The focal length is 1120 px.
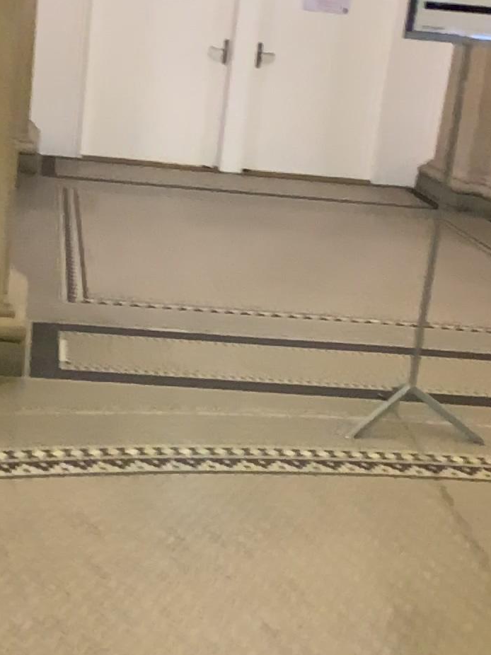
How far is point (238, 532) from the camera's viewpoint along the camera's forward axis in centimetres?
328

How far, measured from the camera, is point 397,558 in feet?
10.7

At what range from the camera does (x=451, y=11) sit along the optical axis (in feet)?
12.7

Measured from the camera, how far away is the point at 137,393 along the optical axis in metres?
4.25

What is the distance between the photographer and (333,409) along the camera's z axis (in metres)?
4.33

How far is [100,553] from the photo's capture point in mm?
3053

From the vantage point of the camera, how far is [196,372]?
453 cm

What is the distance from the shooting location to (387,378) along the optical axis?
15.5 ft

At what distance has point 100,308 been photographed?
4942 millimetres
